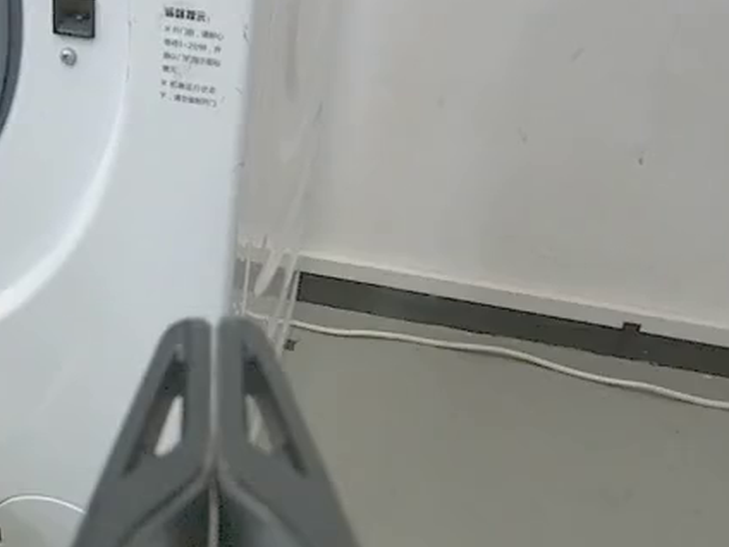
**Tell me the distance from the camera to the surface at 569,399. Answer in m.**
around 1.006 metres

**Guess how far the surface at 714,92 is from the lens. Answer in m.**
around 0.927 metres

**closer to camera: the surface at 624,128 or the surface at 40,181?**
the surface at 40,181

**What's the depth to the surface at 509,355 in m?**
around 1.059 metres

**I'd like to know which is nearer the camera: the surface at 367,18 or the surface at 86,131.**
the surface at 86,131

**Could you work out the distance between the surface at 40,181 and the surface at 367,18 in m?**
around 0.531 metres

